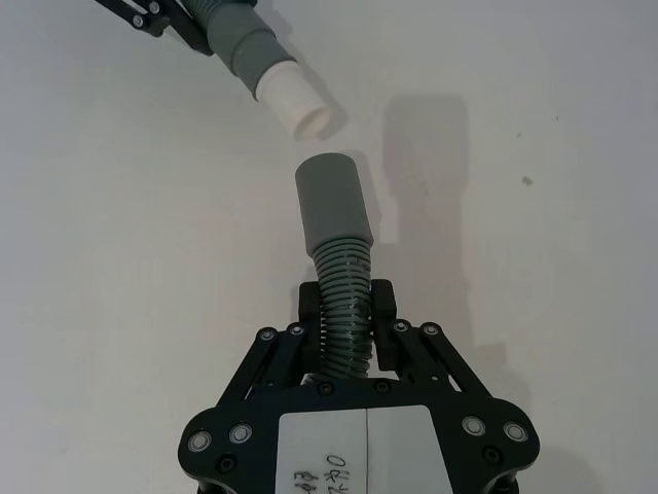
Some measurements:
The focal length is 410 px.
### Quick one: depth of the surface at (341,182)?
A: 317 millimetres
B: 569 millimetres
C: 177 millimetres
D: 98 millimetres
C

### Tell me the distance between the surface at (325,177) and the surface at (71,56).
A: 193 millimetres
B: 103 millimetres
A

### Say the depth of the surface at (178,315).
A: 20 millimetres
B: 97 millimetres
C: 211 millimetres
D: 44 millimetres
C

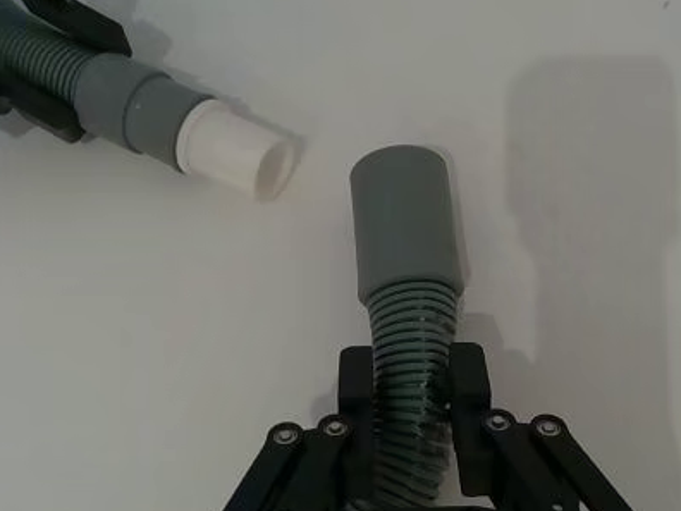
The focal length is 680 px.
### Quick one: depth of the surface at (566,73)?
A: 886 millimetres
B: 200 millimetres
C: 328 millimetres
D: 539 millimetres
B

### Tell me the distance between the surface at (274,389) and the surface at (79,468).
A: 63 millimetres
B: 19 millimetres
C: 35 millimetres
A

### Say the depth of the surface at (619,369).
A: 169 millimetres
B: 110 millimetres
A

